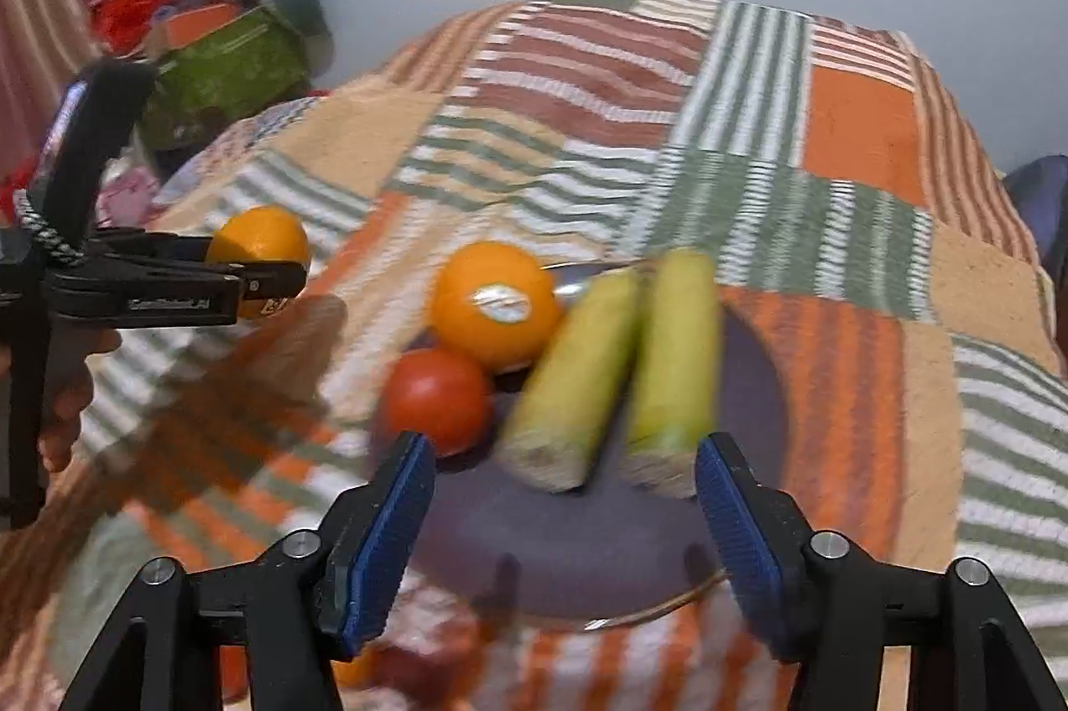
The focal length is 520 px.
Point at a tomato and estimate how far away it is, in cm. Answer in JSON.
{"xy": [439, 395], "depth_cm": 20.7}
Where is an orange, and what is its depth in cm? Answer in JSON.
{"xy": [494, 311], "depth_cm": 22.6}
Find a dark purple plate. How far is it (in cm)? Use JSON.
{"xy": [601, 553], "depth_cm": 19.0}
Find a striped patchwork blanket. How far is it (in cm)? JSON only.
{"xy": [802, 148], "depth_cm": 36.7}
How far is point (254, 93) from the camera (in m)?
1.226
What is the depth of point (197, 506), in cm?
20.8
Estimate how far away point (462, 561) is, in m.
0.188
